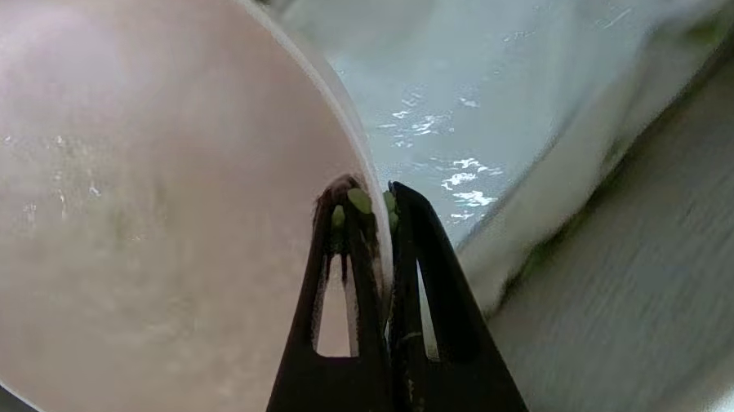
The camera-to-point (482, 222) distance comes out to 0.39 m.
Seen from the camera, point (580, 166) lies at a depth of 0.37 m.
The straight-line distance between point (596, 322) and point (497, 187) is 0.13 m.
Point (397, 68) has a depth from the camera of 0.38 m.
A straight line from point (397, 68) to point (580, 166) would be 0.14 m long.
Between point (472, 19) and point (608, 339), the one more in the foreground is point (608, 339).
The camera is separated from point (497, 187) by 0.39 m.
